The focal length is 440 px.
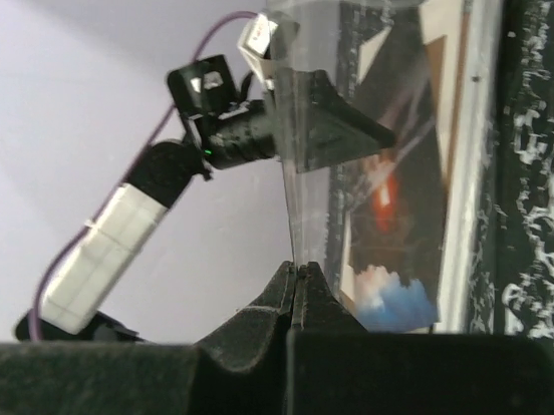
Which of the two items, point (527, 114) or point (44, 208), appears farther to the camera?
point (44, 208)

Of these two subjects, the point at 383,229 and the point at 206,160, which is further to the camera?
the point at 383,229

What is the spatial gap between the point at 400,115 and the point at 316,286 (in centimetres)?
46.1

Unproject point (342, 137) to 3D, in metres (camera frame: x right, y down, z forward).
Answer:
(0.063, -0.065, 0.406)

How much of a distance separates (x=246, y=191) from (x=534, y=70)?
0.619 meters

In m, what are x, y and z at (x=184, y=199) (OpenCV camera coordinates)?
(-0.175, -0.014, 0.857)

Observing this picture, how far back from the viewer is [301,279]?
0.395 feet

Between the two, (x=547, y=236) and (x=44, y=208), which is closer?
(x=547, y=236)

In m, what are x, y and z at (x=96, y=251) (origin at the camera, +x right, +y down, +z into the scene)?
(-0.190, 0.047, 0.484)

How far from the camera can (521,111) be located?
0.318 meters

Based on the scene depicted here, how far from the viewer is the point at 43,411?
3.1 cm

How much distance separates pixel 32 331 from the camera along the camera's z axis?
47.2 centimetres

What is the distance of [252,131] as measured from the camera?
1.508ft

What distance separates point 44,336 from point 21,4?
615 millimetres

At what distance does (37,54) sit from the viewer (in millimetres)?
809

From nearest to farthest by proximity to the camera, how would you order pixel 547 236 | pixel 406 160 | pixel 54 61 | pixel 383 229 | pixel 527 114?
pixel 547 236
pixel 527 114
pixel 406 160
pixel 383 229
pixel 54 61

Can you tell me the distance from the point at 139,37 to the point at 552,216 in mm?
769

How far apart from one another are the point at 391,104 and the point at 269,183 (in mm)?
363

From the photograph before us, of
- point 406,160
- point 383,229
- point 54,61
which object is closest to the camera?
point 406,160

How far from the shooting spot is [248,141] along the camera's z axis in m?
0.463

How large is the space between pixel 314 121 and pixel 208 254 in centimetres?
52.0

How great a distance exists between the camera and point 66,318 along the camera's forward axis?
19.17 inches

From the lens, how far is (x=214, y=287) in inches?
34.70
